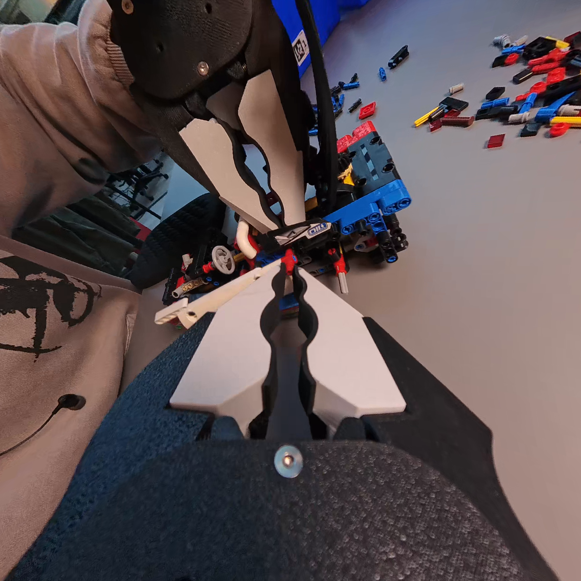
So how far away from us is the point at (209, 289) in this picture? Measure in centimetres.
Maybe 22.0cm.
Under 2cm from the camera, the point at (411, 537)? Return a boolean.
False
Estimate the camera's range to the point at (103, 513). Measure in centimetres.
The point at (103, 513) sits about 4.3cm away.
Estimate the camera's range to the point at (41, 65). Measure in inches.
About 8.2in from the camera.
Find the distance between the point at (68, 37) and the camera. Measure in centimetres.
The depth is 20.0cm.
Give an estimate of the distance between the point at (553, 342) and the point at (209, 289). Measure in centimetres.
Roughly 22.0cm in a straight line.
